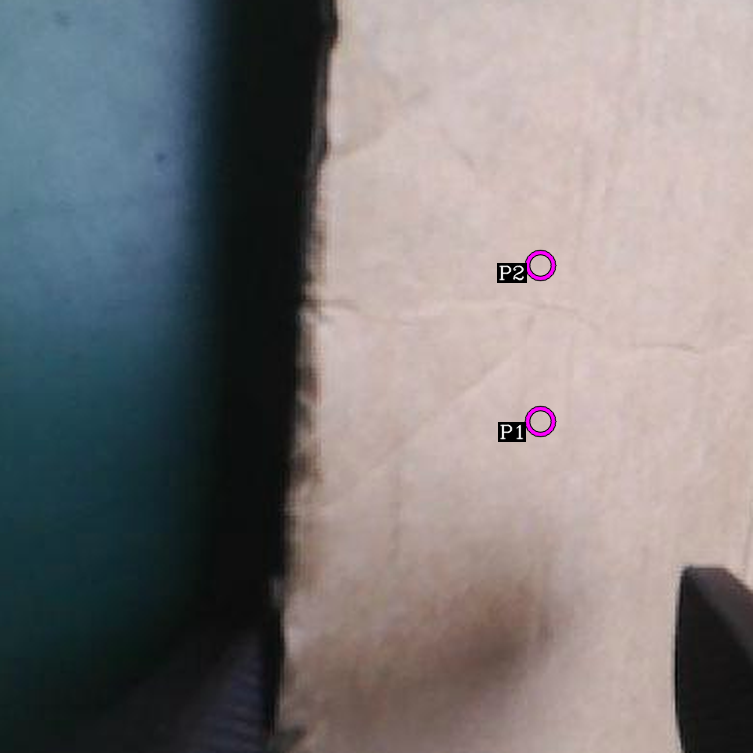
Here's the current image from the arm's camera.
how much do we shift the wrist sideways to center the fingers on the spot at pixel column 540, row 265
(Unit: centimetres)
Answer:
It comes to 0.7 cm to the right.
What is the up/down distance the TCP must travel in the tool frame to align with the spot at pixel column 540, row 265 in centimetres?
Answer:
Move 4.4 cm up.
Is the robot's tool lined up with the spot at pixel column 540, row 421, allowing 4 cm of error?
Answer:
Yes
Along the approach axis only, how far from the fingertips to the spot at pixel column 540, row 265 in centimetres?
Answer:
1.8 cm more.
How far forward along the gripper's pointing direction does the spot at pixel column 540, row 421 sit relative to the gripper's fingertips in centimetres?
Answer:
1.8 cm or so.
